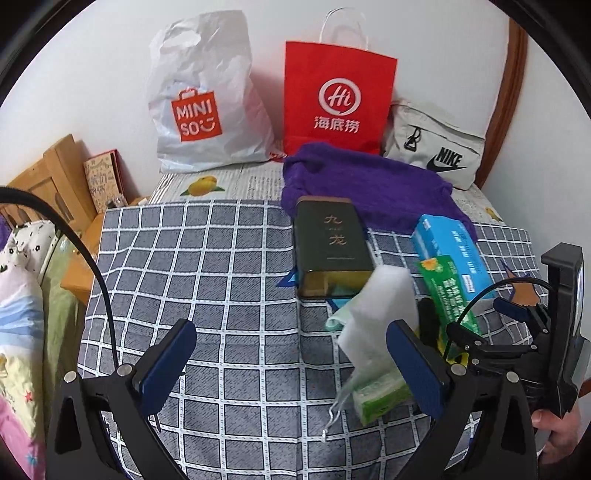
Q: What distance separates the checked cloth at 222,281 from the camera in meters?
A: 0.277 m
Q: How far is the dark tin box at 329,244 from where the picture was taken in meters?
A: 0.244 m
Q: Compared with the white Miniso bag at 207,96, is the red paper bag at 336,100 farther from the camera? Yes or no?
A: Yes
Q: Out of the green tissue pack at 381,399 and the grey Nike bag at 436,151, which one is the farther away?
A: The grey Nike bag
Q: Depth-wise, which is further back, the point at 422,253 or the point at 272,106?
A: The point at 272,106
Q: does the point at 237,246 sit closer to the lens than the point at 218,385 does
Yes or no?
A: No
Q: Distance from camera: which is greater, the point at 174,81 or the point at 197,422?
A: The point at 174,81
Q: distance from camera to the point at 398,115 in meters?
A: 0.419 m
